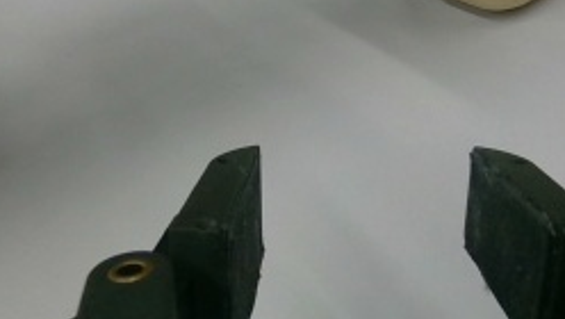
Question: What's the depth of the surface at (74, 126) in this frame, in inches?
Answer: 10.9 inches

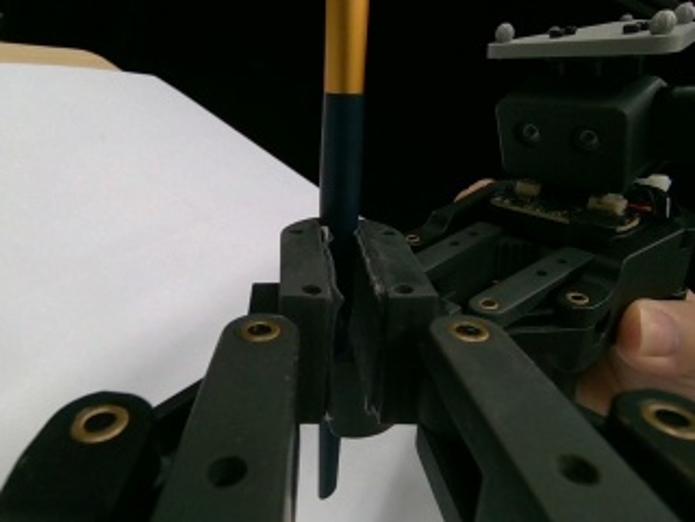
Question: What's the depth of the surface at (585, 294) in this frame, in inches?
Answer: 5.3 inches

